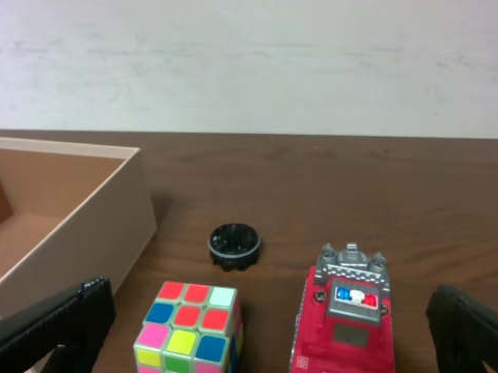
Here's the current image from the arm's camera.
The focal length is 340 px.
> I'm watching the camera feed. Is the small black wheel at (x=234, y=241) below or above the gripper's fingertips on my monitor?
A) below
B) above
B) above
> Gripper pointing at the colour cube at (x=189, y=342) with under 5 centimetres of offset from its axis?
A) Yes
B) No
B) No
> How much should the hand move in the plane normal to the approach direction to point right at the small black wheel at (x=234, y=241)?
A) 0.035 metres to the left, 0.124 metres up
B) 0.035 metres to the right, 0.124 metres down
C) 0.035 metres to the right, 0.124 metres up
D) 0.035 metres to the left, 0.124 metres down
D) 0.035 metres to the left, 0.124 metres down
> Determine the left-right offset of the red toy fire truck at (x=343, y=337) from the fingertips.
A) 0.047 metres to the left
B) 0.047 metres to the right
B) 0.047 metres to the right
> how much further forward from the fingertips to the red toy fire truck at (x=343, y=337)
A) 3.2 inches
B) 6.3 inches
A) 3.2 inches
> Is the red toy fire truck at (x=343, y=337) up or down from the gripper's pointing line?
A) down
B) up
A) down
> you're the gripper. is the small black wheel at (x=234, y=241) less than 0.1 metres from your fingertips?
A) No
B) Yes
A) No
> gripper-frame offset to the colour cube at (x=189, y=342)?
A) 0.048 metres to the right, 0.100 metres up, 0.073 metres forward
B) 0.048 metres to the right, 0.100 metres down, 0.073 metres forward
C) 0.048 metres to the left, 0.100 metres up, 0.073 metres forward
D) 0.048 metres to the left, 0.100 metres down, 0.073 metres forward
D) 0.048 metres to the left, 0.100 metres down, 0.073 metres forward
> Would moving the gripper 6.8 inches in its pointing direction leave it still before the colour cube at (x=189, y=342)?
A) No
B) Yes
A) No
